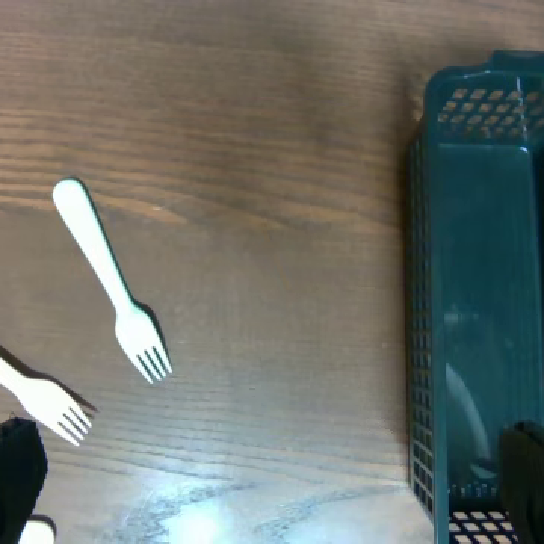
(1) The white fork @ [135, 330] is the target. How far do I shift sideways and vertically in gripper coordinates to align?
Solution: The gripper should go 9 cm left and 12 cm down.
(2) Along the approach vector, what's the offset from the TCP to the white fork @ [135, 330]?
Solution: Something like 22 cm.
